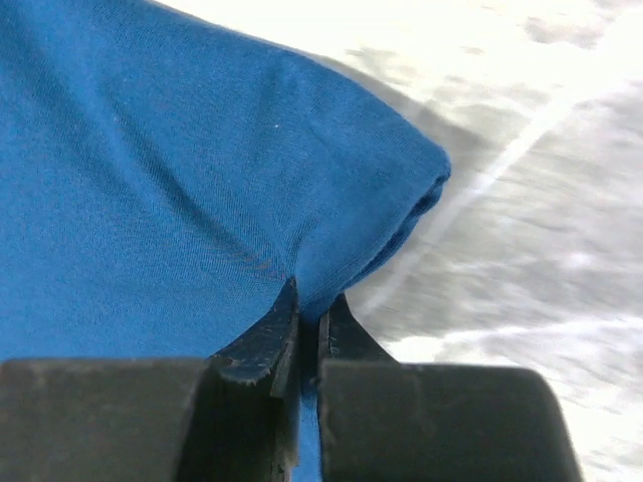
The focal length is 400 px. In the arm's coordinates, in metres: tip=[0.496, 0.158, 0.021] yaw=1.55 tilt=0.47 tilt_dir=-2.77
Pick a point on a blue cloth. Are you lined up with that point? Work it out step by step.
Blue cloth: at (188, 166)
Where the gripper would land: (315, 286)
Error right in the image ≈ -0.044 m
Error up in the image ≈ 0.045 m
Image right, in the arm's axes = (cos(yaw), sin(yaw)) = (cos(1.55), sin(1.55)) = (0.021, 1.000)
Image up, in the arm's axes = (-sin(yaw), cos(yaw)) = (-1.000, 0.021)
Move = error right · image right + error up · image up = -0.044 · (0.021, 1.000) + 0.045 · (-1.000, 0.021) = (-0.046, -0.043) m
New position = tip + move = (0.496, 0.158) + (-0.046, -0.043) = (0.450, 0.115) m
Length of the move = √((-0.046)² + (-0.043)²) = 0.063 m
Lined up (within 0.02 m)? 0.063 ≥ 0.02, so no
